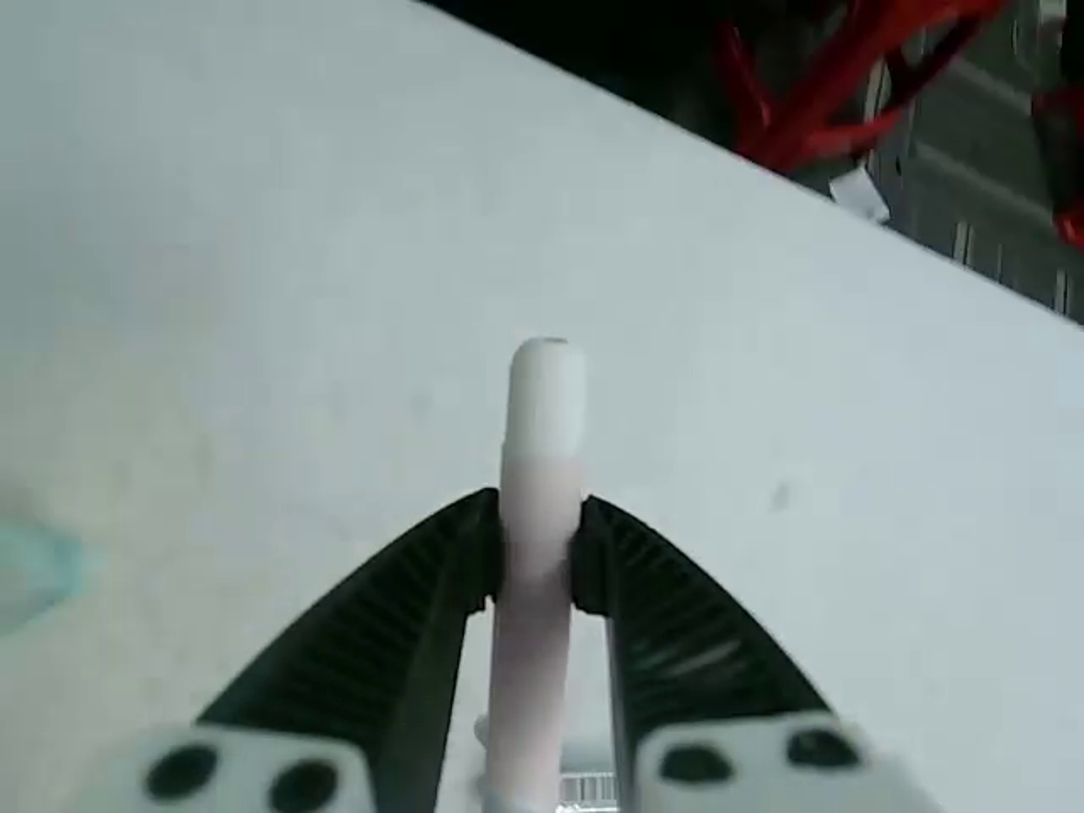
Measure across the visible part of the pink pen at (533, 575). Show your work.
True size ≈ 1.1 cm
Endpoints: (504, 574), (568, 578)
Size in pixels = sqrt((568 - 504)^2 + (578 - 574)^2) = 64 px
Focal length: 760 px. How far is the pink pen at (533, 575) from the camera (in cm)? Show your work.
Depth = focal length * true size / size in pixels = 760 * 1.1 / 64 = 13.1 cm
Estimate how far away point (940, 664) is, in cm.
39.6
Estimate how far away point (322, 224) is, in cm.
32.4
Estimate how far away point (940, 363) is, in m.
0.419
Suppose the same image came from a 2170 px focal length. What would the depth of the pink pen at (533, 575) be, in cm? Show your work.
Depth = focal length * true size / size in pixels = 2170 * 1.1 / 64 = 37.3 cm
